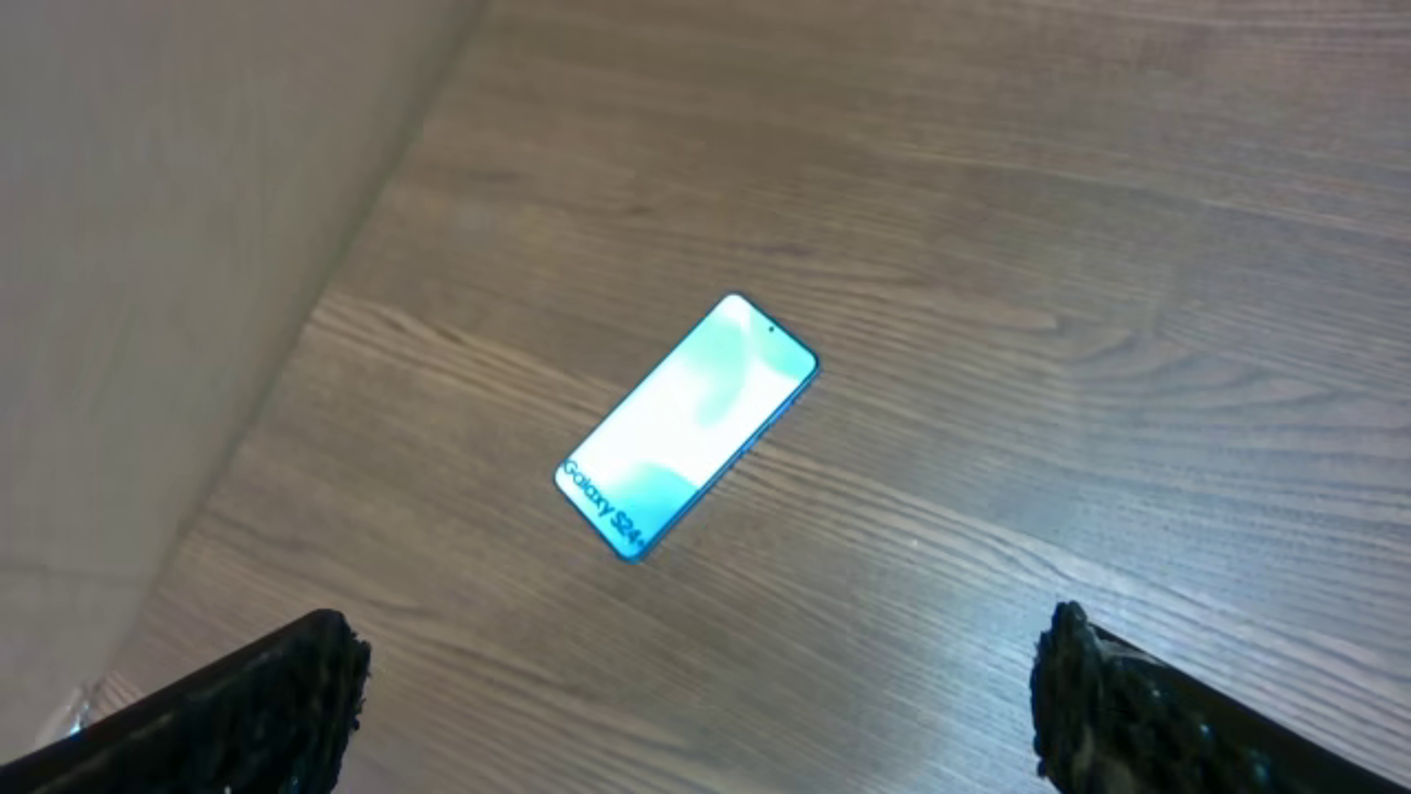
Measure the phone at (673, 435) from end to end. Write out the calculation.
Real size ≈ 15.7 cm
Edge pixels: (590, 521), (779, 327)
Size in the image = sqrt((779 - 590)^2 + (521 - 327)^2) = 271 px
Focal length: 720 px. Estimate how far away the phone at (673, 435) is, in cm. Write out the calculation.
Depth = focal length * real size / size in the image = 720 * 15.7 / 271 = 41.7 cm
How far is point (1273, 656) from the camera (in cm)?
32.5
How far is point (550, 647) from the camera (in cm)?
40.4
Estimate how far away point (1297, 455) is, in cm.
34.8
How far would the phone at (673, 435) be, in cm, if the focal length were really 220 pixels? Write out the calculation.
Depth = focal length * real size / size in the image = 220 * 15.7 / 271 = 12.7 cm
